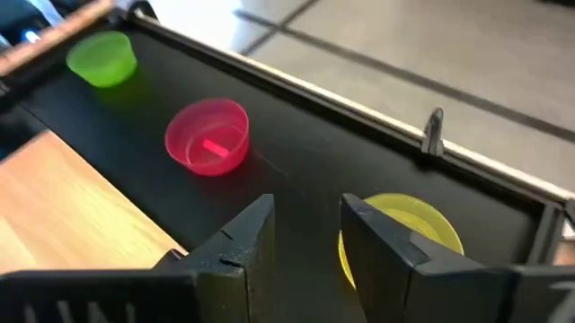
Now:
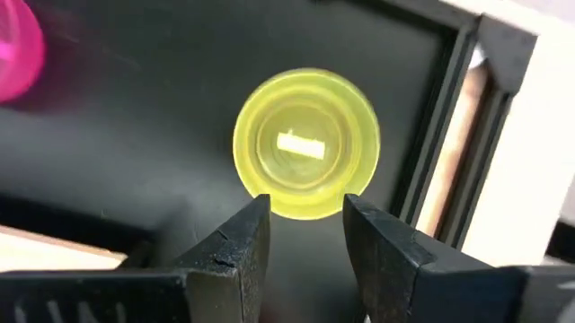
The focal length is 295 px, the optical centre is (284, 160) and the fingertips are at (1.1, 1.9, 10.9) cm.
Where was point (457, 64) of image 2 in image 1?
[547, 235]
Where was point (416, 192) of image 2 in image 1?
out of view
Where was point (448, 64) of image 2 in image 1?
[536, 233]
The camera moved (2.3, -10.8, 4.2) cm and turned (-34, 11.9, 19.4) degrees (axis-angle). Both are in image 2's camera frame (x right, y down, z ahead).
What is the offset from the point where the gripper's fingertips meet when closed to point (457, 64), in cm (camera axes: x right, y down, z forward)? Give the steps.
In image 1: (547, 235)
Lens distortion: small
With the camera's turn undone = (547, 235) rotated by (34, -11.9, -19.4) degrees = (454, -22)
Shift in y = -22 - 64 = -86 px
Pixels from centre = -22 - 160 = -182 px
Depth = (focal length × move down - pixels from centre × move ahead) / shift = (295 × (-10.8) - (-182) × 4.2) / (-86) = (-3186 - (-764.4)) / (-86) = -2421.6 / (-86) = 28.2 cm
Right of the camera ≈ 16.8 cm
Down from the camera ≈ -9.4 cm
Offset = (right, down, depth) - fingertips = (16.8, -9.4, 28.2) - (1.1, 1.9, 10.9) = (15.7, -11.3, 17.3) cm
Would the fingertips close on that exact spot? no
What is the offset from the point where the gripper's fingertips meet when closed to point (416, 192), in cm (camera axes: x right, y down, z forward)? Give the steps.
In image 1: out of view, so can't triangulate
Estimated depth ≈ 28.7 cm
Right of the camera ≈ 13.0 cm
Down from the camera ≈ 3.1 cm
Offset = (right, down, depth) - fingertips = (13.0, 3.1, 28.7) - (1.1, 1.9, 10.9) = (11.9, 1.2, 17.8) cm
Would the fingertips close on that exact spot? no
